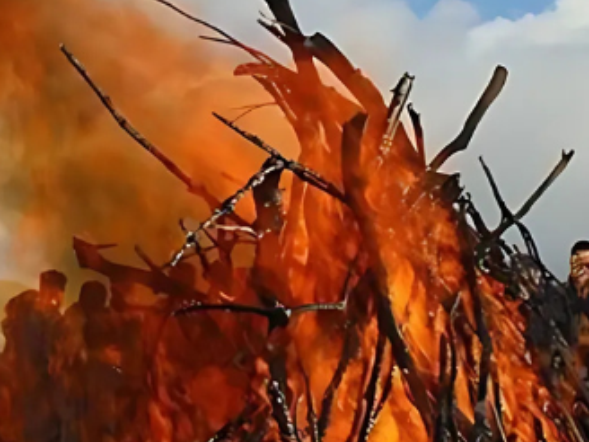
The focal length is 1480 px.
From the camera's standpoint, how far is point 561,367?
676 cm

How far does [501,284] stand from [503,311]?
0.63ft

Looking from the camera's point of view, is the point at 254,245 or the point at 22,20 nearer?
the point at 254,245

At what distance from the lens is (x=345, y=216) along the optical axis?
646 cm

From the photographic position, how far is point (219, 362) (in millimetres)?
6558

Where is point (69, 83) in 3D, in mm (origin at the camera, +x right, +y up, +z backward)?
(-1178, 720, -7704)

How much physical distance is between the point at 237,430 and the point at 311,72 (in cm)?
163

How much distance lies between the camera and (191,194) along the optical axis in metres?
7.19

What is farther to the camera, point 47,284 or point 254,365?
point 47,284

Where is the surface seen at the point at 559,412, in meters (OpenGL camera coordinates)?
(1.16, -0.84, -6.59)

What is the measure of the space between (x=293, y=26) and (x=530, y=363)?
1.84 m

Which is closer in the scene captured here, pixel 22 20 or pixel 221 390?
pixel 221 390

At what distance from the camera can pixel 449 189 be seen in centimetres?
668

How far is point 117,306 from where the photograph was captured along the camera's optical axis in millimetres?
6812

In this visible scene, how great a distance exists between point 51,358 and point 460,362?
2142mm

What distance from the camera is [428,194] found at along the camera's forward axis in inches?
261

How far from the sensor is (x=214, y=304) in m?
6.24

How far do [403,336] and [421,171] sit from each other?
32.0 inches

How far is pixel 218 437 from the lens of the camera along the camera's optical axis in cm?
639

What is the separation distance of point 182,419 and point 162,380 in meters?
0.20

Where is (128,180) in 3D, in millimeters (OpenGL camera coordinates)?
(-846, 207, -7512)
